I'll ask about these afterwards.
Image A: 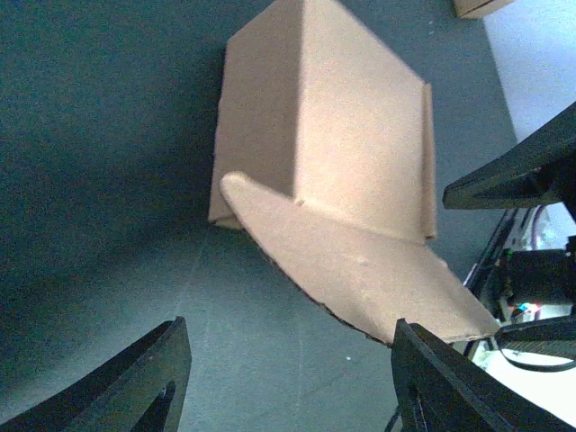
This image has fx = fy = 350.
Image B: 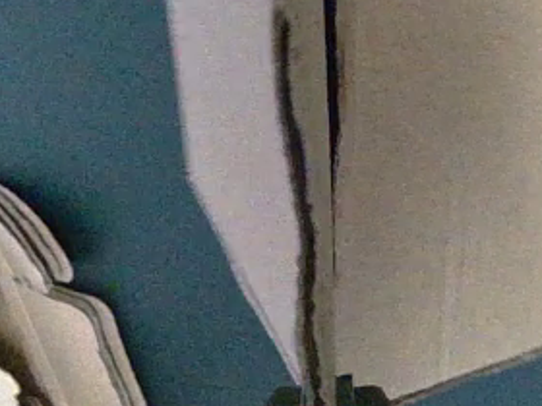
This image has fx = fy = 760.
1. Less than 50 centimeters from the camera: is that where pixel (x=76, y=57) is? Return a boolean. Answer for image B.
true
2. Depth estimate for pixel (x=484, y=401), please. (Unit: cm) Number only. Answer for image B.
31.4
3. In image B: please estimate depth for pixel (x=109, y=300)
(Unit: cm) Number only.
40.6
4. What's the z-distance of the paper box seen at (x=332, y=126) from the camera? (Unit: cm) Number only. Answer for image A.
14.2
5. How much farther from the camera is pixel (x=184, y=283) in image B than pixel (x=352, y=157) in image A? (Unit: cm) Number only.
22.0
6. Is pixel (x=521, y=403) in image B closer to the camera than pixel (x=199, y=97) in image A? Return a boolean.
false
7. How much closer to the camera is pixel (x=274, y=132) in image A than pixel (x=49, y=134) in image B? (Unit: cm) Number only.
22.9
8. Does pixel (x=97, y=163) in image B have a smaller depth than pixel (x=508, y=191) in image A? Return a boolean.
false
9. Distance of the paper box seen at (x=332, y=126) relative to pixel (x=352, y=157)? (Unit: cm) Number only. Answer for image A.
1.7
